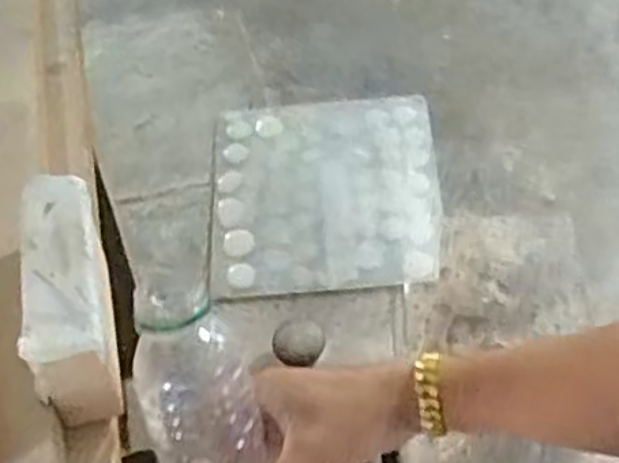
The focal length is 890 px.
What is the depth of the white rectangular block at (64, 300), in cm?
49.2
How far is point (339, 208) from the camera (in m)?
0.72
